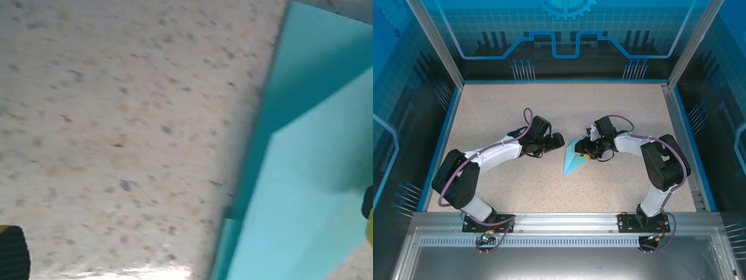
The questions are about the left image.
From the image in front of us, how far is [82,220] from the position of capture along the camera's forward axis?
16.3 cm

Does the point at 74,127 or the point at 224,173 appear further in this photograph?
the point at 224,173

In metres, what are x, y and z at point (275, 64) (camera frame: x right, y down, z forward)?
(0.039, -0.033, 0.187)

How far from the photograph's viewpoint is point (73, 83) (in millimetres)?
151

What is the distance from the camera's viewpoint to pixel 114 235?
17.0 centimetres

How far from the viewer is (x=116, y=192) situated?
16.7 centimetres

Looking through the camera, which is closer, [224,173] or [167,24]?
[167,24]

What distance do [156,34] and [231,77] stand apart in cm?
3.8

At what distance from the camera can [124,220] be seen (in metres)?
0.171

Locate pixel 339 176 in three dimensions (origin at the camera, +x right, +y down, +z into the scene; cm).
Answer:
(7.0, 1.7, 19.8)

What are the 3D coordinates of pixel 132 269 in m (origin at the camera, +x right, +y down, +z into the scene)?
(-0.021, 0.051, 0.177)

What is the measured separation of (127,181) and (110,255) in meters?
0.029

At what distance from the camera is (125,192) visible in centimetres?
16.8

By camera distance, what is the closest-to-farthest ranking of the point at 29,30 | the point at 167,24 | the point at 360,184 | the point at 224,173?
the point at 29,30, the point at 167,24, the point at 224,173, the point at 360,184

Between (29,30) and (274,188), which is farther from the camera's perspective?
(274,188)

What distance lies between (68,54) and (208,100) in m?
0.059

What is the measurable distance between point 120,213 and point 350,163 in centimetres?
10.6

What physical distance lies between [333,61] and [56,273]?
149 mm

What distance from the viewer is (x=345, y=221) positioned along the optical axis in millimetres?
218

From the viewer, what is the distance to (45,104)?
0.487 feet

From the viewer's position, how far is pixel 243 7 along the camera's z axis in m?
0.174

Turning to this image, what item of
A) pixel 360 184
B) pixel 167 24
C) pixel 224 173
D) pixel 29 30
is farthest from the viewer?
pixel 360 184

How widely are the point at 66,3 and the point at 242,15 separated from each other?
0.071m
